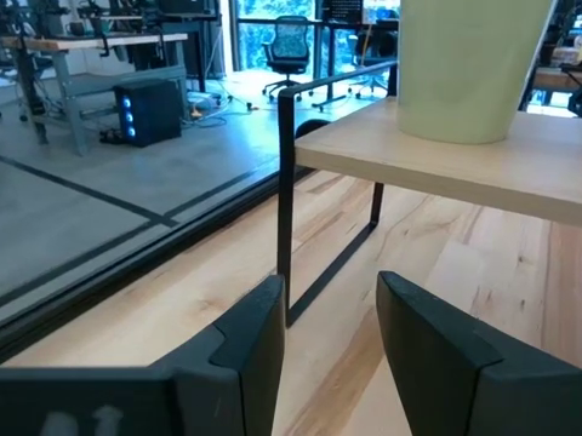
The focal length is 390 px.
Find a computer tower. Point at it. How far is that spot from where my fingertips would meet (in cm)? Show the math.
Where the fingertips would meet: pixel (328, 290), depth ≈ 11.0 cm
Computer tower: pixel (149, 107), depth ≈ 316.3 cm
Forward = object depth − fingertip depth = 316.3 − 11.0 = 305.3 cm
Right of the fingertips ≈ -116.3 cm
Down from the fingertips ≈ -94.7 cm
Total distance = √(forward² + right² + down²) = √(305.3² + (-116.3)² + (-94.7)²) = 340.1 cm
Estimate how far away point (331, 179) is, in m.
0.586
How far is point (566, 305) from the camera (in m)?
0.338
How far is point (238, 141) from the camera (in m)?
3.465
